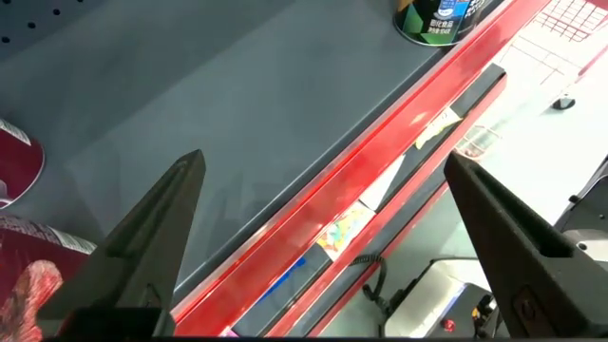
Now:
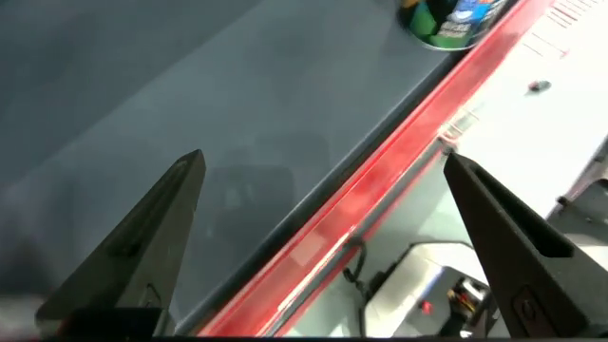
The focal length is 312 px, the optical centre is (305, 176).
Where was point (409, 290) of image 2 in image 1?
[430, 307]
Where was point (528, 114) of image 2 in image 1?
[551, 131]
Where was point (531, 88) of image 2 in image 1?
[554, 108]
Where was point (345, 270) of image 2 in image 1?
[365, 287]
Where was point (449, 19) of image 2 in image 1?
[434, 17]
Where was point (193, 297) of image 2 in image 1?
[210, 244]
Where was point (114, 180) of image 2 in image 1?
[150, 153]
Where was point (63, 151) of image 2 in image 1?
[110, 132]
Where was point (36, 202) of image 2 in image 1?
[88, 170]
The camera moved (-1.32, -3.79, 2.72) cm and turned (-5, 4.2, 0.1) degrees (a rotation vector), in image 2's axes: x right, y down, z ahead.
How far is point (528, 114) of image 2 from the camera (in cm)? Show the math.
Match in image 1: (551, 131)
Lens distortion: small
Without the rotation = (551, 131) rotated by (5, -4.2, -0.1) degrees = (519, 106)
Parallax in x = 519 − 528 = -9 px, too small to triangulate
Depth ≈ 117.3 cm
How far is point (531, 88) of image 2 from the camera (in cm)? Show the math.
Match in image 1: (554, 108)
Lens distortion: small
Without the rotation = (554, 108) rotated by (5, -4.2, -0.1) degrees = (523, 83)
Parallax in x = 523 − 531 = -8 px, too small to triangulate
Depth ≈ 119.3 cm
